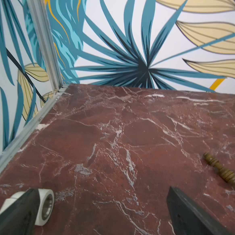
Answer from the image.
Looking through the camera, pixel (189, 143) is about 28.6 cm away.
The range from the camera to the white pipe elbow at (46, 205) is 17.5 cm.
Straight-line distance, pixel (150, 104) to the white pipe elbow at (46, 205): 30.9 cm.
The camera depth at pixel (180, 197) is 8.5 cm.
From the lens, pixel (150, 104) is about 37.7 cm away.
